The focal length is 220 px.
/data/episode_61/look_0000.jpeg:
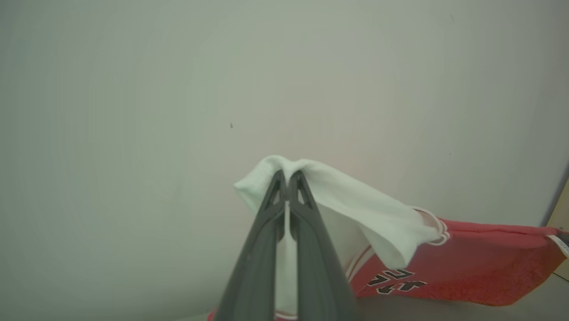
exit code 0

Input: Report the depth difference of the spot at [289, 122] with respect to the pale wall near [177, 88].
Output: Along the optical axis, the spot at [289, 122] is offset behind the pale wall near [177, 88] by 2.8 inches.
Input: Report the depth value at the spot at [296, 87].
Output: From the lens, the spot at [296, 87] is about 15.0 inches away.
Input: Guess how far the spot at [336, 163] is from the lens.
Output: The spot at [336, 163] has a depth from the camera of 17.8 inches.
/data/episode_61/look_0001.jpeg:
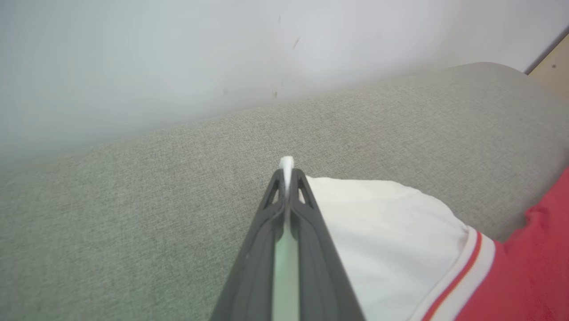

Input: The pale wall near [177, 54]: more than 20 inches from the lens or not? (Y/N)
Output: N
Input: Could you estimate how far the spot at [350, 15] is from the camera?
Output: The photo places the spot at [350, 15] at a depth of 13.9 inches.
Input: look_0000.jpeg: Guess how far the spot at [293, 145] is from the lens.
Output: The z-distance from the camera to the spot at [293, 145] is 16.1 inches.
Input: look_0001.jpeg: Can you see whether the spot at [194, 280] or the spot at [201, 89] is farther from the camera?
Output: Comparing how far the spot at [194, 280] and the spot at [201, 89] are from the camera, the farther is the spot at [201, 89].
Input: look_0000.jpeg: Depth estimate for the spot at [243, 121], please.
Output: The scene depth at the spot at [243, 121] is 14.5 inches.
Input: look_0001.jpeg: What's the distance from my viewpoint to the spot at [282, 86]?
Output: The camera sees the spot at [282, 86] at a depth of 15.5 inches.
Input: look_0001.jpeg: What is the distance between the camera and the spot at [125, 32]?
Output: The range from the camera to the spot at [125, 32] is 9.4 inches.
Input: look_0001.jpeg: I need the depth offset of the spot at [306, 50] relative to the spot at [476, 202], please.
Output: The depth offset of the spot at [306, 50] relative to the spot at [476, 202] is 6.8 inches.
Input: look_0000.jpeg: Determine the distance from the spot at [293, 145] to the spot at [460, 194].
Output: Measured point to point, the spot at [293, 145] and the spot at [460, 194] are 22.4 inches apart.
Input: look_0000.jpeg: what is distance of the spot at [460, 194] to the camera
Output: In camera coordinates, the spot at [460, 194] has a depth of 24.8 inches.
